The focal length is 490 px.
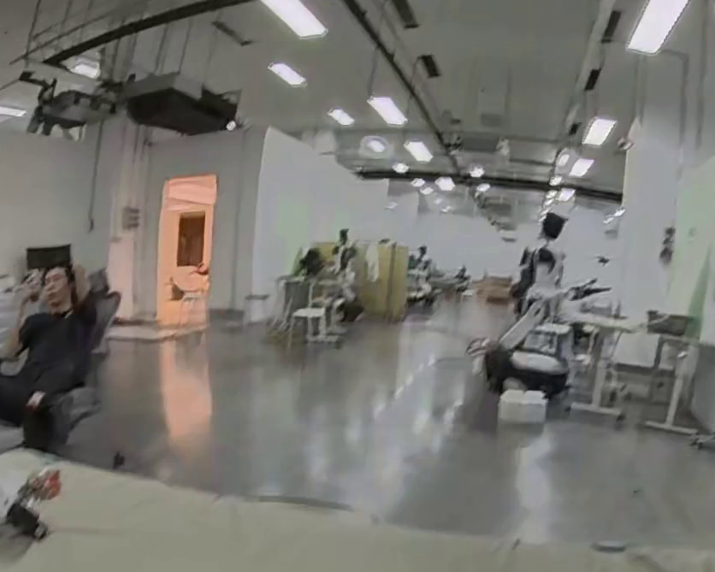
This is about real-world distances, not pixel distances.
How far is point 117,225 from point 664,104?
766.5 cm

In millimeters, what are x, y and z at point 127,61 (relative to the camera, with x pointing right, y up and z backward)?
(-3516, 3513, -6591)

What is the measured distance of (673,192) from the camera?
485.2 centimetres

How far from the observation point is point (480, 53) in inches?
261.05

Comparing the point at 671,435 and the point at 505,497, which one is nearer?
the point at 505,497

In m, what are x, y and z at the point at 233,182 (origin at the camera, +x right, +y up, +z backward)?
(-1.823, 1.558, -7.106)

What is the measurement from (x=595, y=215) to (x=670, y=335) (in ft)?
12.95

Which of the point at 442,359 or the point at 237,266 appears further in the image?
the point at 237,266

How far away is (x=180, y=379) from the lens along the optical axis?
421.4 cm

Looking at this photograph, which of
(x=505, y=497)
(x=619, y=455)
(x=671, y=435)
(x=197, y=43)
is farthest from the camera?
(x=197, y=43)

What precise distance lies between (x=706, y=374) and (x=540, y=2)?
4.93 meters

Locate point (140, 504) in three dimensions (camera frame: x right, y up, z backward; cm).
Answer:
(-49.6, -43.1, -93.8)

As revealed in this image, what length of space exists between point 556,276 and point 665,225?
89.98 inches

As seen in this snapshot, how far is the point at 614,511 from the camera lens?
1780mm

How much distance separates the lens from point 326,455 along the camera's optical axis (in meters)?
2.54

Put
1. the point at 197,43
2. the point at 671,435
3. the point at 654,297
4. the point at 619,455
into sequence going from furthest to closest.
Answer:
the point at 197,43 → the point at 654,297 → the point at 671,435 → the point at 619,455

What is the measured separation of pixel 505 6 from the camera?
18.425 ft

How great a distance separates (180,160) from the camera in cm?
737.4

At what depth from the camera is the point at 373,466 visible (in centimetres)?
236.7

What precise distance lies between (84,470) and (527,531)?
5.242ft

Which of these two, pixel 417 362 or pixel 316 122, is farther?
pixel 316 122

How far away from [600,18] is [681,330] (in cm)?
380.8

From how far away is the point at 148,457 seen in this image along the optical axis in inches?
95.70
